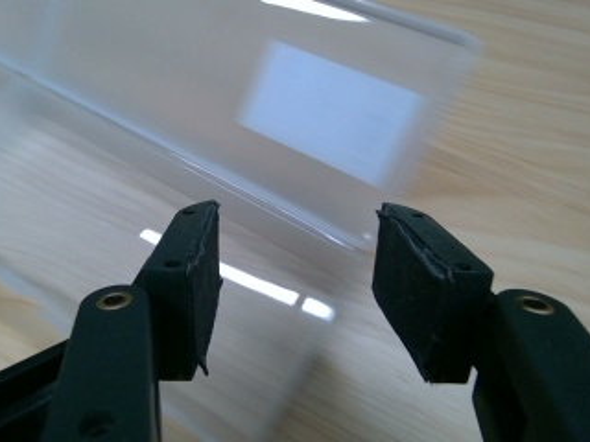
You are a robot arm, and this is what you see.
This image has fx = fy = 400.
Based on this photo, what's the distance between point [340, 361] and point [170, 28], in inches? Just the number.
8.2

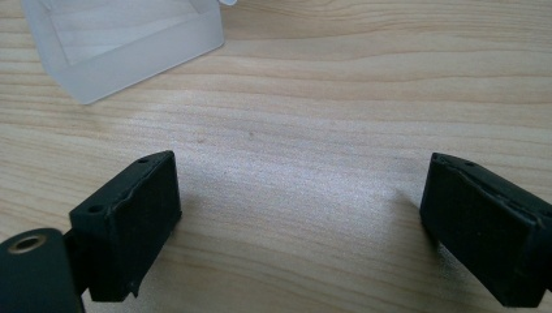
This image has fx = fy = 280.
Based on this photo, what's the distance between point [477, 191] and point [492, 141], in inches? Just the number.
2.4

